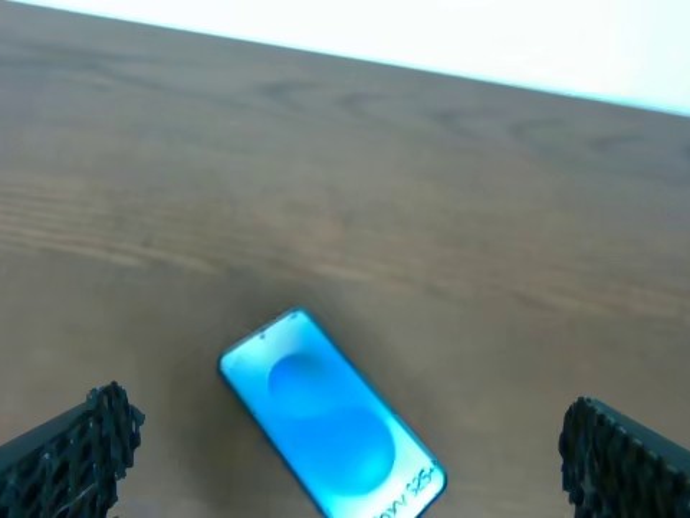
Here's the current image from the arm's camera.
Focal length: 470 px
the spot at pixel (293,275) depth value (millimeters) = 375
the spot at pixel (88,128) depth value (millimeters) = 435
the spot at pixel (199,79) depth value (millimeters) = 507
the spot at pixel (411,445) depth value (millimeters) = 301
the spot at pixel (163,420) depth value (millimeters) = 293
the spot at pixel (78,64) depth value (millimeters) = 489
